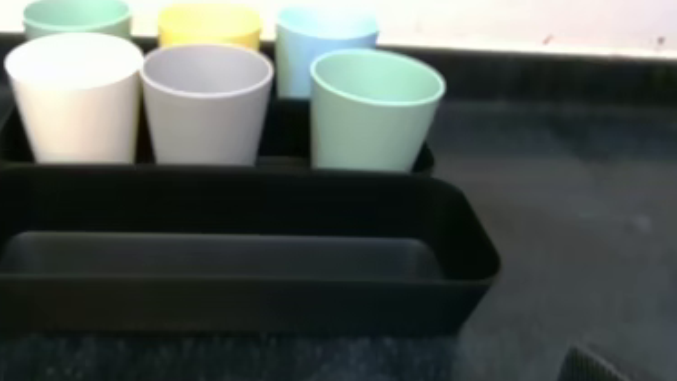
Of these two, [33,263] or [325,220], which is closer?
[33,263]

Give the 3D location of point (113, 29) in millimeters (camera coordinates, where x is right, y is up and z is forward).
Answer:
(-152, 109, 379)

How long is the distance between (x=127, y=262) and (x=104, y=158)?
6.3 cm

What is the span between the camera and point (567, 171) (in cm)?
47.1

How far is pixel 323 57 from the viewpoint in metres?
0.359

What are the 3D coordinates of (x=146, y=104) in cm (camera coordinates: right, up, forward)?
(-11.2, 5.0, 32.9)

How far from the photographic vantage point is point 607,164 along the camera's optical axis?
1.602ft

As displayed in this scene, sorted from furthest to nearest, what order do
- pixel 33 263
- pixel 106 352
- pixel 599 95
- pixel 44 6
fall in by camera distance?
pixel 599 95 → pixel 44 6 → pixel 33 263 → pixel 106 352

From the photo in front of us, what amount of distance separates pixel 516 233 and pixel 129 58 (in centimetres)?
26.5

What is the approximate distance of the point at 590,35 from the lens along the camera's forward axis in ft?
1.766

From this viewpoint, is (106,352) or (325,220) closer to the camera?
(106,352)

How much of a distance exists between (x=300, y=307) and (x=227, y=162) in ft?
0.335

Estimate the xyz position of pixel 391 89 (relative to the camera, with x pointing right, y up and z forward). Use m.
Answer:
(0.031, 0.063, 0.375)

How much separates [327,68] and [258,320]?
16.4 cm

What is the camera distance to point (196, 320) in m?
0.269

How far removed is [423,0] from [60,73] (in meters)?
0.294

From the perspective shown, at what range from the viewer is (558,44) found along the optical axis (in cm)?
53.7

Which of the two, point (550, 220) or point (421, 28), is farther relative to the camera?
point (421, 28)

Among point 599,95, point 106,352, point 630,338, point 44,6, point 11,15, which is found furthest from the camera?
point 599,95

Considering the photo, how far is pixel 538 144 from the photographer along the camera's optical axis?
503mm

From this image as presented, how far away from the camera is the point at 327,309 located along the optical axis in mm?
277

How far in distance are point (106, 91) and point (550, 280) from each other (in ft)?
0.893

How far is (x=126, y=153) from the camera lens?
0.335m
